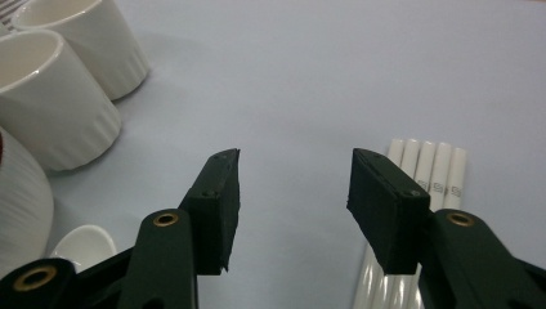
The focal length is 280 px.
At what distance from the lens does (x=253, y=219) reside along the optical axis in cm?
15.5

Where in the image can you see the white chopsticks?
(417, 174)

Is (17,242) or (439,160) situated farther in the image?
(439,160)

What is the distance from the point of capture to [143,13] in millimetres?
316

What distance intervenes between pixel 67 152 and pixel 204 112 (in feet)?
0.295

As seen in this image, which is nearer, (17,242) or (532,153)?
(17,242)

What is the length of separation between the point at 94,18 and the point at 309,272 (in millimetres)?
205

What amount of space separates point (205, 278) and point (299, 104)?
0.417 feet

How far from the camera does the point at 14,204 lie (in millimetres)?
115

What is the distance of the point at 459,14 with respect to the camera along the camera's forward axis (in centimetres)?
24.2

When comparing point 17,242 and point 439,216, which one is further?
point 17,242

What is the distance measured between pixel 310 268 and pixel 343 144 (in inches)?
3.06

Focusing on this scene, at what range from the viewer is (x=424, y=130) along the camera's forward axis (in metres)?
0.175

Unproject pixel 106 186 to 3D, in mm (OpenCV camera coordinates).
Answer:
(-107, 21, 180)

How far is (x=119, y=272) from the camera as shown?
0.211ft

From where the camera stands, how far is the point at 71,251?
13.7 centimetres

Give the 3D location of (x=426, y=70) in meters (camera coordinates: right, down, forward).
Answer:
(0.115, -0.062, 0.206)

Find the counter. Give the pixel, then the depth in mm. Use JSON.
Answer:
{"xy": [309, 77], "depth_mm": 217}

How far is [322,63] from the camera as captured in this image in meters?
0.225
